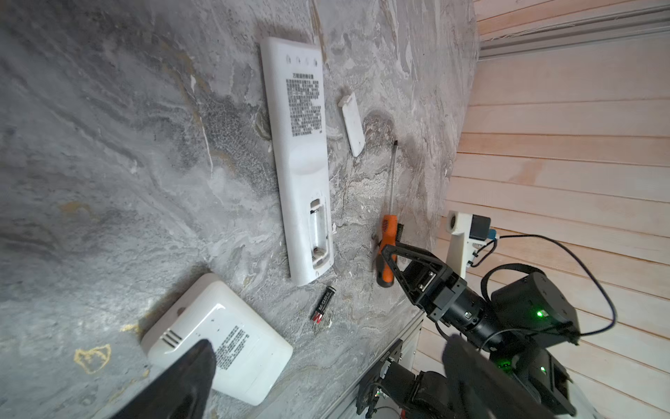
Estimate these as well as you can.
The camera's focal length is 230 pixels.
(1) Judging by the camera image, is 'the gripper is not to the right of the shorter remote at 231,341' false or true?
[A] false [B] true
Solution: A
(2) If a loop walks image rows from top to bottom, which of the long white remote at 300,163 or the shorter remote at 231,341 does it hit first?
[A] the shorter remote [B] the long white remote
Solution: B
